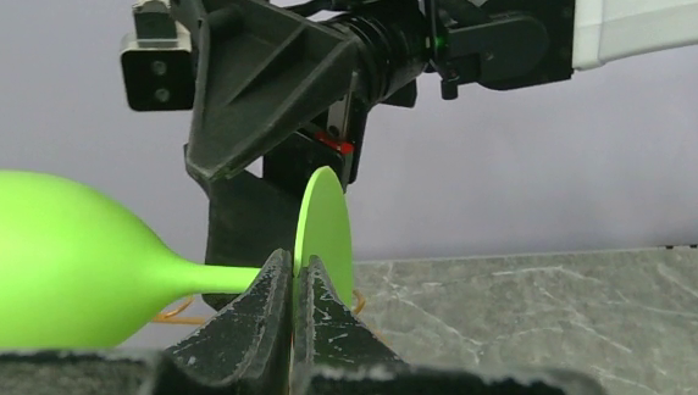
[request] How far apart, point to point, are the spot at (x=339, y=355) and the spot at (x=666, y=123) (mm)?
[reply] That's roughly 781 mm.
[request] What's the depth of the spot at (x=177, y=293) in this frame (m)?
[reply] Roughly 0.175 m.
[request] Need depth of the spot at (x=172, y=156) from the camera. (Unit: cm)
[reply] The camera is 76.8 cm from the spot at (x=172, y=156).
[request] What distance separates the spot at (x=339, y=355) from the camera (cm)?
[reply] It's roughly 7.9 cm from the lens.
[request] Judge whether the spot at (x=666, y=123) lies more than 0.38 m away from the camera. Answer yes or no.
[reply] Yes
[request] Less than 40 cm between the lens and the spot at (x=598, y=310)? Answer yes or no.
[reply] No
